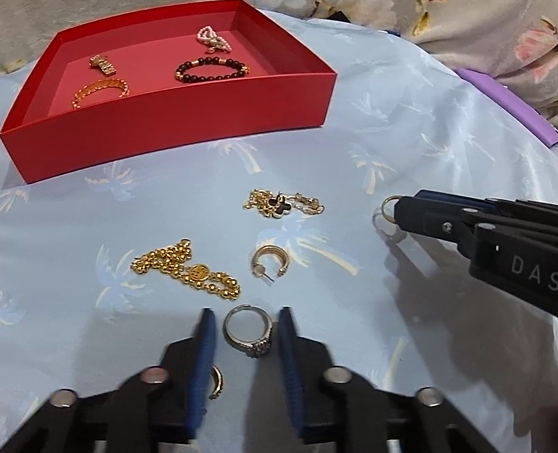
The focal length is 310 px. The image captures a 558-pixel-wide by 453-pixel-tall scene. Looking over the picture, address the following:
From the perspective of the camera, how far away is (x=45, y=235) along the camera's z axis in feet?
0.465

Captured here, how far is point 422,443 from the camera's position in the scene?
0.054m

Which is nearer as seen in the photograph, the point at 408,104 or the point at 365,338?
the point at 365,338

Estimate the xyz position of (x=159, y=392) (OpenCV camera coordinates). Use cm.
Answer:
(-3.0, 4.3, 6.8)

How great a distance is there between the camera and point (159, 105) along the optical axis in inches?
6.87

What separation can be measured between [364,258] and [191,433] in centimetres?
12.5

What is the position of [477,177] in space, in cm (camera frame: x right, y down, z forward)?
(18.3, -4.6, 24.0)

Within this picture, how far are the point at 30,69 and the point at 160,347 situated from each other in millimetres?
442

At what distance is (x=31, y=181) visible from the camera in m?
0.168

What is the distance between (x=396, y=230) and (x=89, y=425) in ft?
0.582

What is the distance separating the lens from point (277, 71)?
0.960 feet

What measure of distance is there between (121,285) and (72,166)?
0.108 metres

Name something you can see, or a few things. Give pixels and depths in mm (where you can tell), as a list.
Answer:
- dark bead bracelet (211, 70)
- open red box (165, 131): 192 mm
- chunky gold chain bracelet (187, 269)
- gold bangle (100, 91)
- black clover charm (283, 205): 179 mm
- silver ring (249, 331)

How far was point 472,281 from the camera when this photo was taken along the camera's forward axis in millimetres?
159

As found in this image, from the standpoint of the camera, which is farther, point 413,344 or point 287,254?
point 287,254

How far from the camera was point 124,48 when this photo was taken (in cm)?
30.9

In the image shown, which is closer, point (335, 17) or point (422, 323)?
point (422, 323)

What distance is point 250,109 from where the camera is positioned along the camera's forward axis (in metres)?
0.206
